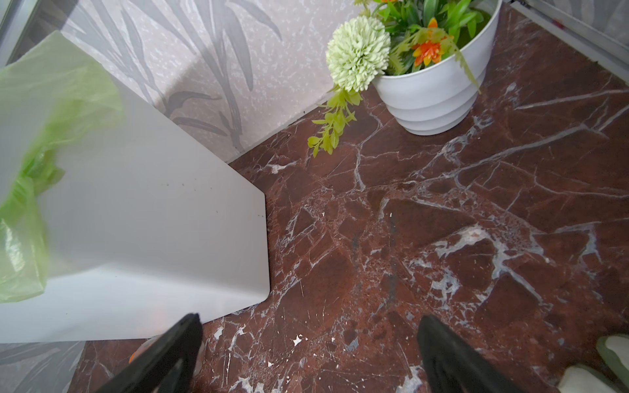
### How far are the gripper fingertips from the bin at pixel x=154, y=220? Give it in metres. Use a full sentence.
The bin at pixel x=154, y=220 sits 0.203 m from the gripper's fingertips.

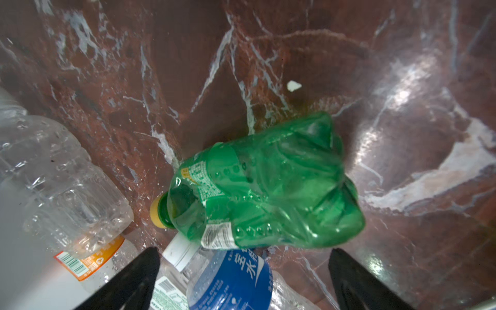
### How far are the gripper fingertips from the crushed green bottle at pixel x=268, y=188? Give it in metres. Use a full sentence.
The crushed green bottle at pixel x=268, y=188 sits 0.039 m from the gripper's fingertips.

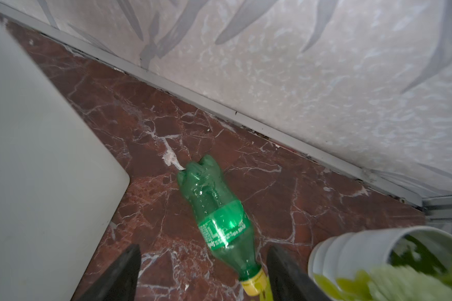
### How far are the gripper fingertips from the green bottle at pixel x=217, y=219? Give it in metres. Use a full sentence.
The green bottle at pixel x=217, y=219 sits 0.110 m from the gripper's fingertips.

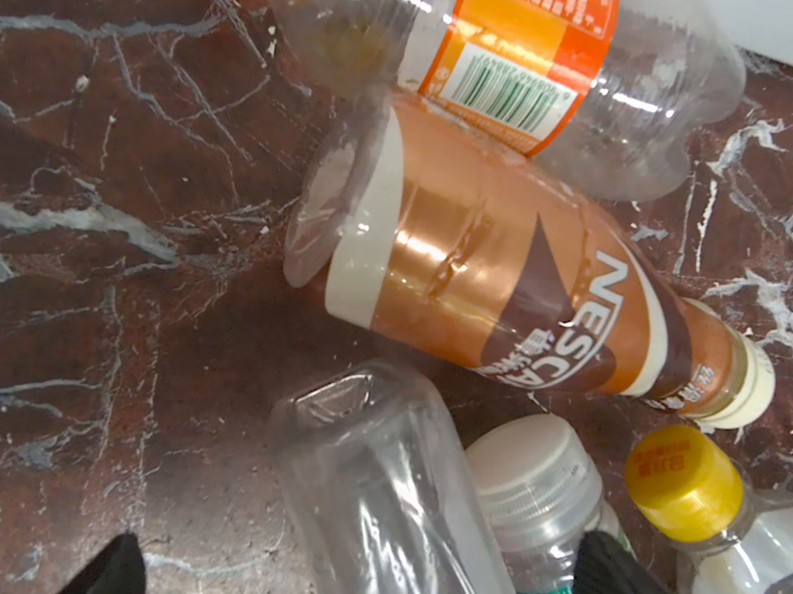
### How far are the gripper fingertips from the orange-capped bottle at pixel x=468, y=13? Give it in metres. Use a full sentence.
The orange-capped bottle at pixel x=468, y=13 sits 0.117 m from the gripper's fingertips.

